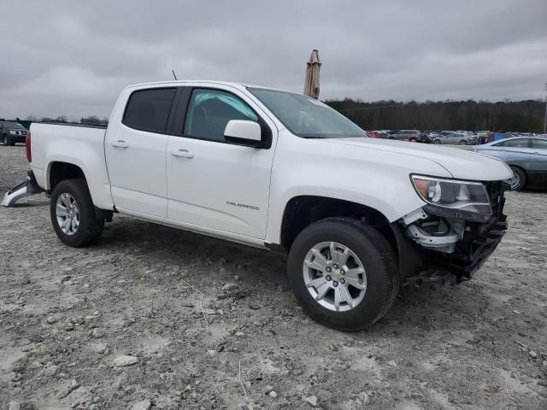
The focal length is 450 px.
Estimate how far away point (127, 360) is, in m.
2.77
